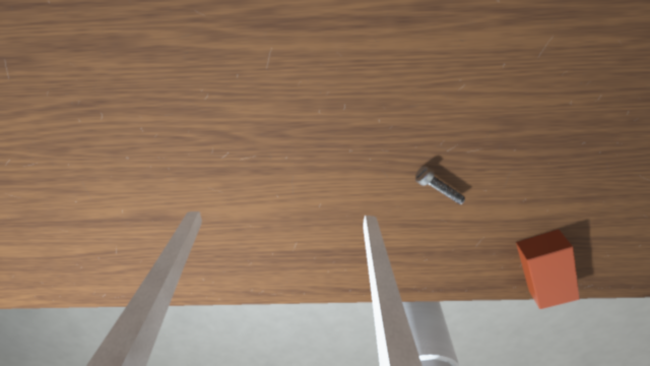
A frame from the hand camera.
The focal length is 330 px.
Given the bolt at pixel <428, 178> and the block at pixel <549, 268>, return the one closer to the camera.
=> The bolt
Which is the more faraway one, the spot at pixel <613, 175> or the spot at pixel <11, 322>?
=> The spot at pixel <11, 322>
camera to the spot at pixel <393, 77> distance pls
Use meters.
=> About 0.223 metres
What's the z-distance of the spot at pixel <558, 197> from the camera in meters?
=> About 0.283 metres
Estimate depth: the spot at pixel <587, 187>. Use meters.
=> About 0.276 metres
In this picture, how far from the camera is the spot at pixel <523, 307> in meters?
=> About 1.513 metres
